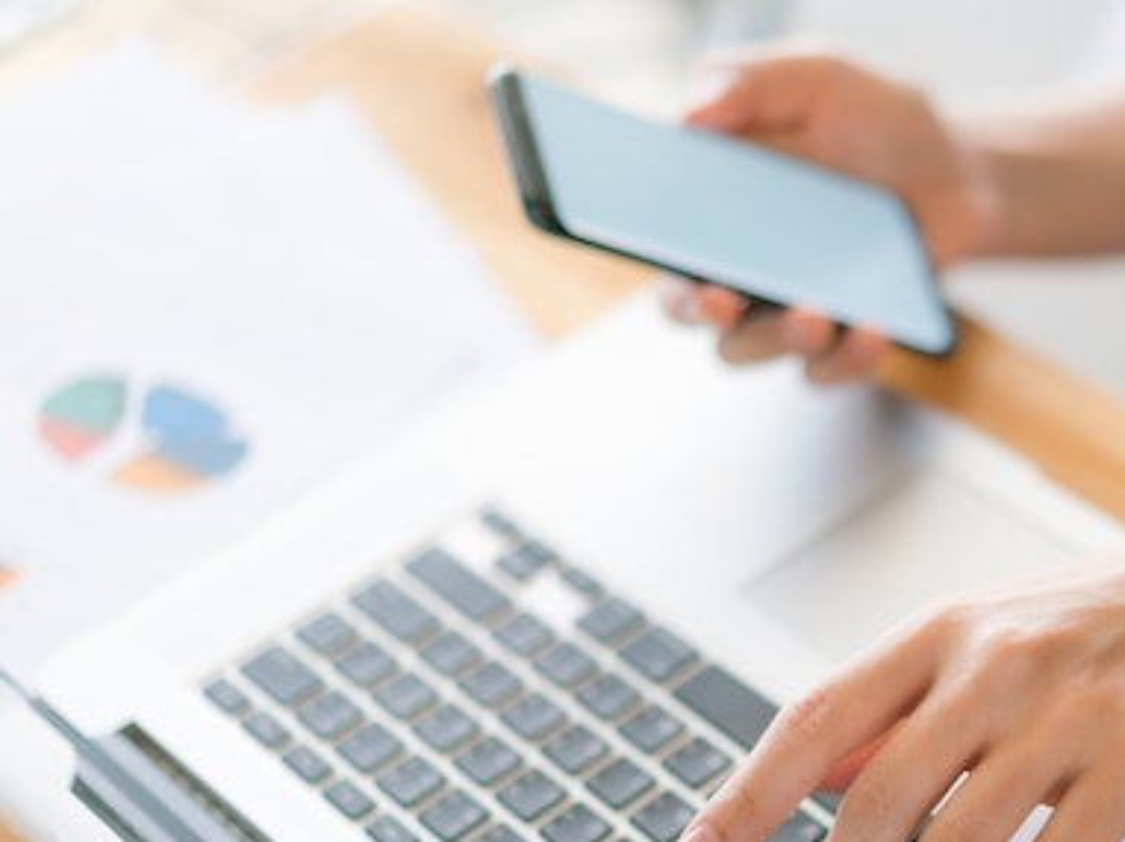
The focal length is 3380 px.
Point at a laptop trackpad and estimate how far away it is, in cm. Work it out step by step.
Pixel: (899, 560)
Endpoints: (755, 605), (1026, 519)
Span in the image = √((1026 − 755)² + (605 − 519)²) = 284 px
Real span ≈ 8.4 cm
Distance from the camera = focal length × real span ÷ span in the image = 3380 × 8.4 ÷ 284 = 100.0 cm
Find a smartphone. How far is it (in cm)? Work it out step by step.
Pixel: (720, 210)
Endpoints: (496, 110), (949, 316)
Span in the image = √((949 − 496)² + (316 − 110)²) = 498 px
Real span ≈ 15.1 cm
Distance from the camera = focal length × real span ÷ span in the image = 3380 × 15.1 ÷ 498 = 102.5 cm
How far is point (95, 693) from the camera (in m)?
0.96
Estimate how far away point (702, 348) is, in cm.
107.3
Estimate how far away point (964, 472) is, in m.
1.02
